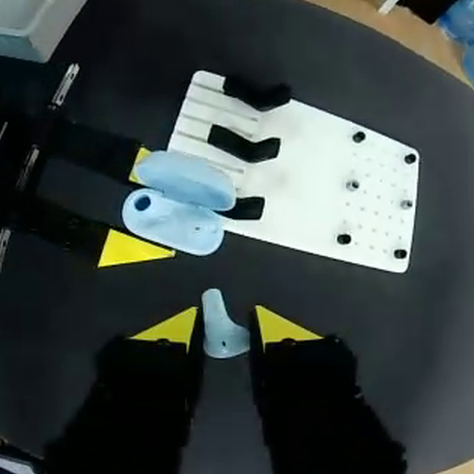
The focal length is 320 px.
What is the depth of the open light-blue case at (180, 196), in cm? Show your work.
Physical span ≈ 4.3 cm
Endpoints: (165, 244), (193, 157)
Span in the image = sqrt((193 - 165)^2 + (244 - 157)^2) = 91 px
Depth = focal length * physical span / span in the image = 320 * 4.3 / 91 = 15.1 cm
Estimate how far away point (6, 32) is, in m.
0.230
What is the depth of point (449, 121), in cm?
39.9
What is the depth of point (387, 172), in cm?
35.1
